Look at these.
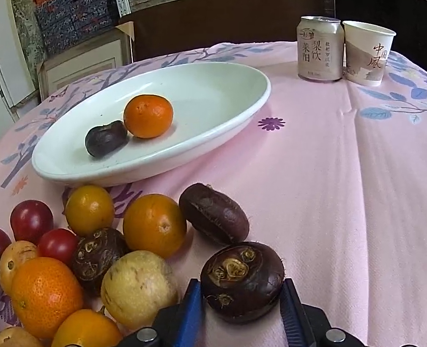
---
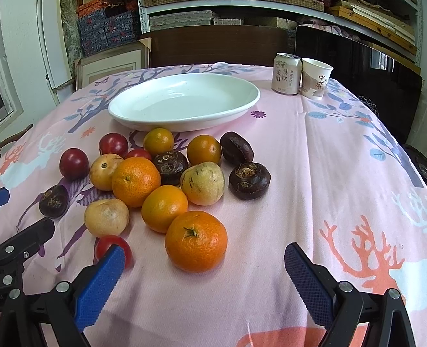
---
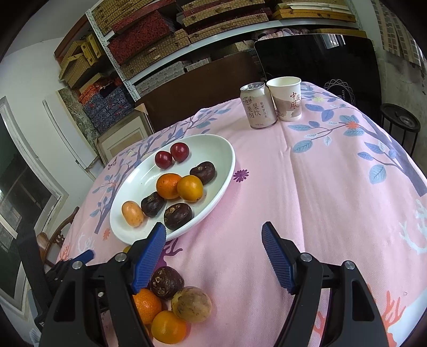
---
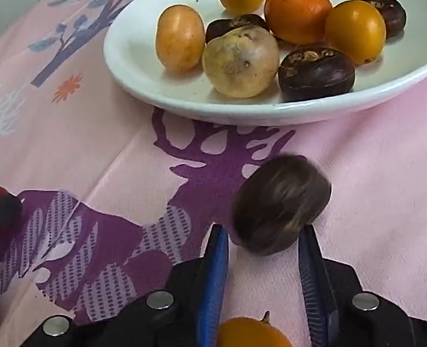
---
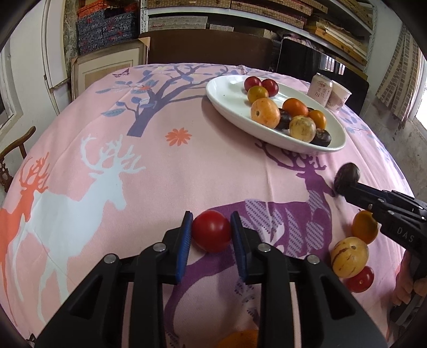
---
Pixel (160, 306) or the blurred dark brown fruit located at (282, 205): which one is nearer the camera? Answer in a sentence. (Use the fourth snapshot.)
Measured from the camera, the closer of pixel (160, 306) and the blurred dark brown fruit located at (282, 205) is pixel (160, 306).
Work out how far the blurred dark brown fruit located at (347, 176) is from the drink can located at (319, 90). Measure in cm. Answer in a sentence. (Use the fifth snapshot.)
The distance separating the blurred dark brown fruit located at (347, 176) and the drink can located at (319, 90) is roughly 32.8 centimeters.
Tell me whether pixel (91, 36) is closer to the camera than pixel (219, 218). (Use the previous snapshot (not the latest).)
no
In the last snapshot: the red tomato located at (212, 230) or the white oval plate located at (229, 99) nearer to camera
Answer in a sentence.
Between the red tomato located at (212, 230) and the white oval plate located at (229, 99), the one more in the foreground is the red tomato.
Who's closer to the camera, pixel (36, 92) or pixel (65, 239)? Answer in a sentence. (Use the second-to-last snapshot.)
Of pixel (36, 92) and pixel (65, 239), the shallower in depth is pixel (65, 239).
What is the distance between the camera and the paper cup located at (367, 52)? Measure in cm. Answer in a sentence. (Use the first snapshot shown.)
The estimated depth of the paper cup located at (367, 52) from the camera is 26.7 centimeters.
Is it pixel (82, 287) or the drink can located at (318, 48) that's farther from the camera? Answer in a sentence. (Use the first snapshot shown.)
Between pixel (82, 287) and the drink can located at (318, 48), the greater distance from the camera belongs to the drink can located at (318, 48).
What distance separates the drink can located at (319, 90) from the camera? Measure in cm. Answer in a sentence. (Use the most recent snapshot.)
The estimated depth of the drink can located at (319, 90) from the camera is 32.8 centimeters.
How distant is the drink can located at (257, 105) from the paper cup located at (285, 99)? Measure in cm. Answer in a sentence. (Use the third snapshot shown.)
Between the paper cup located at (285, 99) and the drink can located at (257, 105), the distance is 5.9 centimeters.
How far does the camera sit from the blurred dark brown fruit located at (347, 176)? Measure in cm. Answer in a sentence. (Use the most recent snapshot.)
The camera is separated from the blurred dark brown fruit located at (347, 176) by 14.2 centimeters.
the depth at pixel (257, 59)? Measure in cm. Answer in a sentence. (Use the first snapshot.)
Seen from the camera, pixel (257, 59) lies at a depth of 42.2 centimeters.
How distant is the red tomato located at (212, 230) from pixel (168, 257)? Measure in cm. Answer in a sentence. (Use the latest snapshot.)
The vector from pixel (168, 257) to the red tomato located at (212, 230) has a length of 3.8 centimeters.
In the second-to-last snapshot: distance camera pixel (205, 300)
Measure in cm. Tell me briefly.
The camera sees pixel (205, 300) at a depth of 8.4 centimeters.
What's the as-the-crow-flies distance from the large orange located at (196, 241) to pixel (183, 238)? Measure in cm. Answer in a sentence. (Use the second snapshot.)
The estimated distance from pixel (183, 238) to the large orange located at (196, 241) is 0.9 centimeters.
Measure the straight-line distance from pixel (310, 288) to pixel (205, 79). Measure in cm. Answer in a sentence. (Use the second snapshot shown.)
The segment joining pixel (310, 288) and pixel (205, 79) has a length of 42.8 centimeters.
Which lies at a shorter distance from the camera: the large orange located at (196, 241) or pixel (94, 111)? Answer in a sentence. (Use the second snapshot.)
Of the large orange located at (196, 241) and pixel (94, 111), the camera is closer to the large orange located at (196, 241).
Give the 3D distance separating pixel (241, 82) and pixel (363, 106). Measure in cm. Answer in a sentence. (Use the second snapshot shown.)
Measured point to point, pixel (241, 82) and pixel (363, 106) are 31.2 centimeters apart.
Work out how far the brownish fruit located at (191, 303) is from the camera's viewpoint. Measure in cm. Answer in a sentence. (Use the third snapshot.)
The depth of the brownish fruit located at (191, 303) is 11.6 centimeters.
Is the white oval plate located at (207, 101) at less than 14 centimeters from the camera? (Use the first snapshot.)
no
